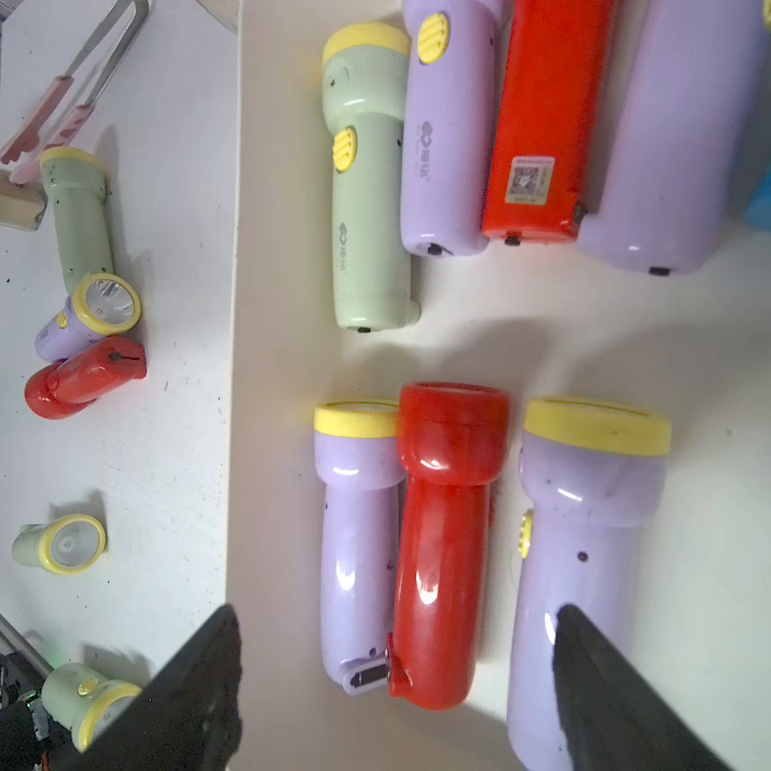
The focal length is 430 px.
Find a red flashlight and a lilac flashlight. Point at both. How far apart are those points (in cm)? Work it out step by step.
Red flashlight: pixel (454, 419), depth ≈ 16.0 cm
Lilac flashlight: pixel (454, 27), depth ≈ 16.6 cm
Offset across the image ≈ 13.9 cm
Depth offset = 16.6 - 16.0 = 0.6 cm
Total distance = sqrt(offset across the image^2 + depth offset^2) = sqrt(13.9^2 + 0.6^2) = 13.9 cm
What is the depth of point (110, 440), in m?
0.39
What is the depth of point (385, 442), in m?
0.18
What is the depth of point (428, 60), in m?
0.17
